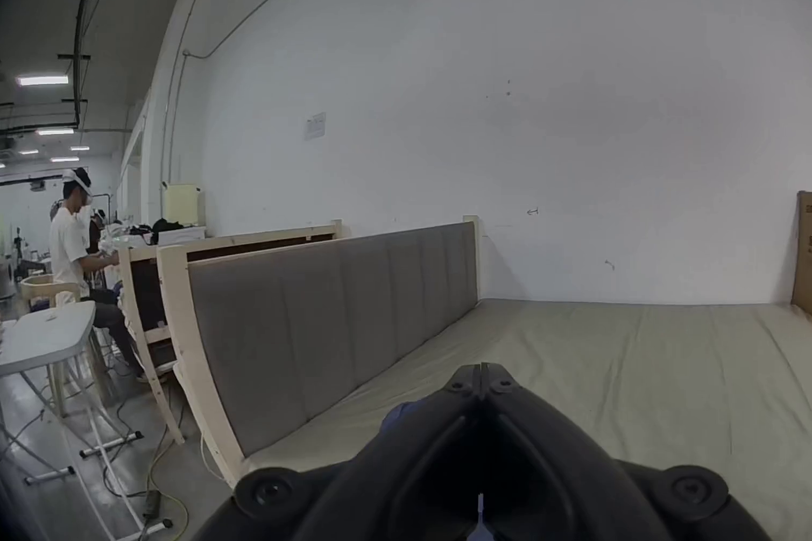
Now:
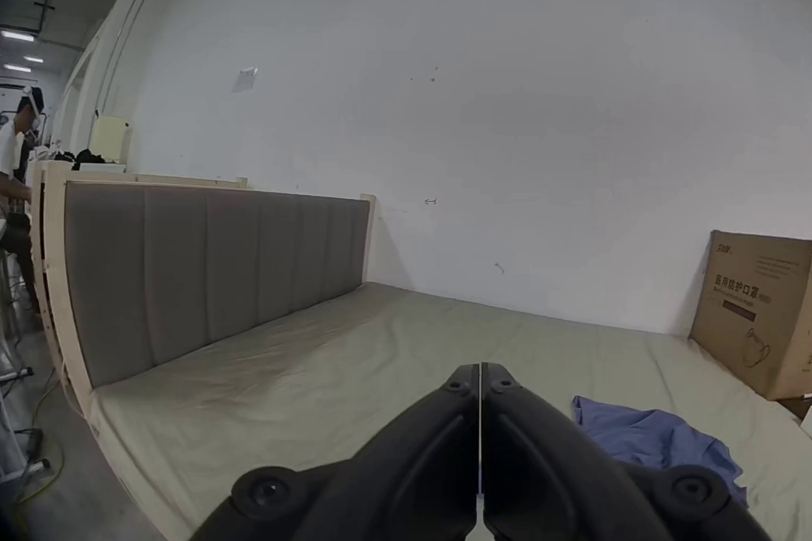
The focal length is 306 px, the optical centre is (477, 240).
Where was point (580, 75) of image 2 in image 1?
[646, 62]
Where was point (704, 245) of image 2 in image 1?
[792, 209]
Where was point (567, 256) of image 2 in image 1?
[671, 243]
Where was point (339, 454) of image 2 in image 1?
hidden
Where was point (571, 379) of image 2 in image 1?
[698, 363]
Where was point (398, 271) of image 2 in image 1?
[511, 284]
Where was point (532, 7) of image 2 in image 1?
[582, 3]
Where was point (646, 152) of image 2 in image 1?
[724, 127]
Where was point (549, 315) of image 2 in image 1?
[661, 303]
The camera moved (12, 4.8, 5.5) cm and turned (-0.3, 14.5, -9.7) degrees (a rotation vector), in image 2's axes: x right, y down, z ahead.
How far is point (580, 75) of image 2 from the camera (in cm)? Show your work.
Same point in image 1: (646, 62)
Lens distortion: too large to triangulate
Estimated depth ≈ 115.7 cm
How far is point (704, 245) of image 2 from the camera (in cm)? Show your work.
Same point in image 1: (792, 209)
Lens distortion: too large to triangulate
Estimated depth ≈ 112.7 cm
